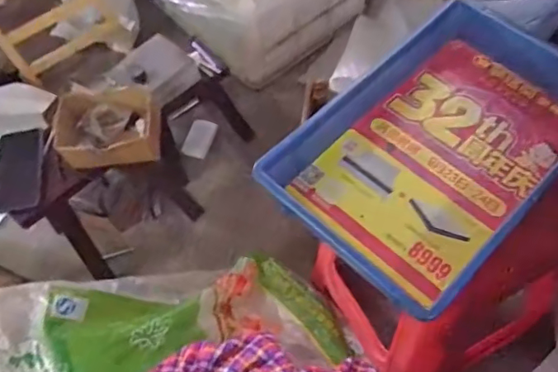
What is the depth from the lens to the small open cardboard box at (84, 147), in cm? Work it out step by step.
Edges: (51, 125), (161, 125)
Actual size across the view ≈ 19.7 cm
Apparent size = 161 - 51 = 110 px
Focal length ≈ 510 px
Depth = focal length * actual size / apparent size = 510 * 19.7 / 110 = 91.3 cm
